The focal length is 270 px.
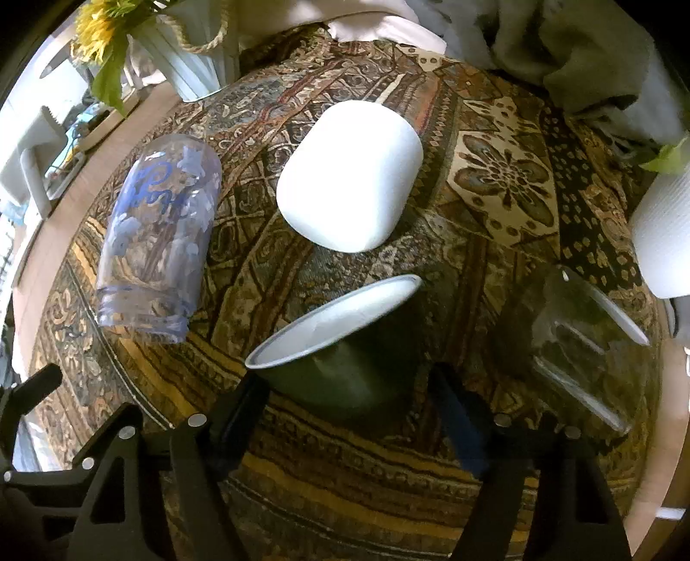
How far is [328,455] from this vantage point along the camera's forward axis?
0.392ft

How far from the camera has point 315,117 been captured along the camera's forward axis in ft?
0.677

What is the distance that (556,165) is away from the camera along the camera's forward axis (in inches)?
7.34

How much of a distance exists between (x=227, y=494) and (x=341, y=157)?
0.626 ft

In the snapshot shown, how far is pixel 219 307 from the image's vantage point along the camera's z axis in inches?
5.82

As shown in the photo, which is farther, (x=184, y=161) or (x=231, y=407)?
(x=184, y=161)

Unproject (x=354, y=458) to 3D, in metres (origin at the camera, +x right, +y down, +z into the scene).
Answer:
(0.003, 0.084, 0.119)

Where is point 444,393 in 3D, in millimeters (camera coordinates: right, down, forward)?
(37, 37, 92)

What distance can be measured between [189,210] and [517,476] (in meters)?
0.176

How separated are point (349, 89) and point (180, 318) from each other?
27.5cm

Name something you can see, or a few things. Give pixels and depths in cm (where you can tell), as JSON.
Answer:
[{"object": "white roll", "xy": [664, 224]}, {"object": "white ribbed vase", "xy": [193, 56]}, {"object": "white cup", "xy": [353, 172], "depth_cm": 10.8}, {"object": "dark green cup", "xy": [345, 367], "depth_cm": 8.0}, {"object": "clear printed cup", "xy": [159, 232]}, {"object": "clear glass", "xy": [582, 345]}]

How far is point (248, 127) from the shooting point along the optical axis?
0.681 ft

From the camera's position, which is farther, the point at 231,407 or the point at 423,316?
the point at 423,316

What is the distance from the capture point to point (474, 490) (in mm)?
107

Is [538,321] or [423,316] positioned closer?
[538,321]

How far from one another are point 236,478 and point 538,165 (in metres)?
0.344

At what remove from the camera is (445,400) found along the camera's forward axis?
0.091m

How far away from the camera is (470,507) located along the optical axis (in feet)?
0.339
